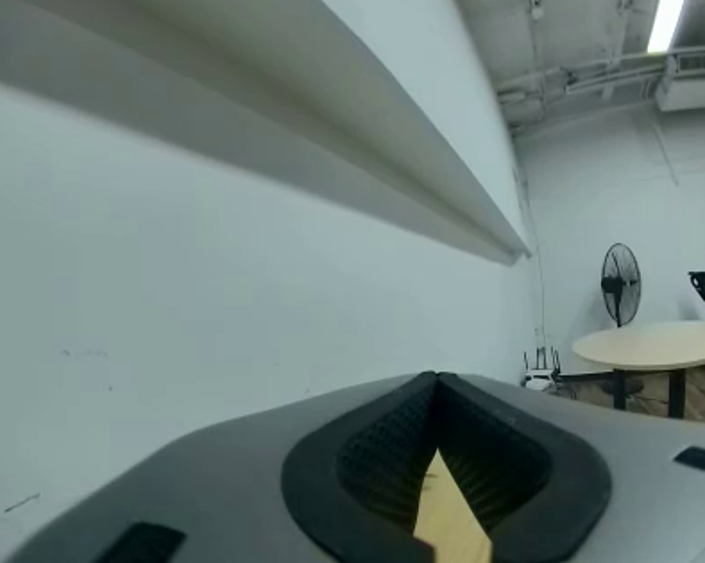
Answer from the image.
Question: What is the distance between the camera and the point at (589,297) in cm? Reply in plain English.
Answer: About 214.2 centimetres.

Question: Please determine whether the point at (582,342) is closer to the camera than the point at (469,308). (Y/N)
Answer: N

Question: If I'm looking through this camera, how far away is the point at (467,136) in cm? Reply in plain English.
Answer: It's 66.6 centimetres away.

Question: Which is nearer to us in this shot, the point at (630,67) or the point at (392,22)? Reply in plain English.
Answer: The point at (392,22) sits closer.

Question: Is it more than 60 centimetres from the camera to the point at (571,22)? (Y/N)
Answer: Y

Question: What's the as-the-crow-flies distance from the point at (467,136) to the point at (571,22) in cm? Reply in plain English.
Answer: The distance is about 213.8 centimetres.

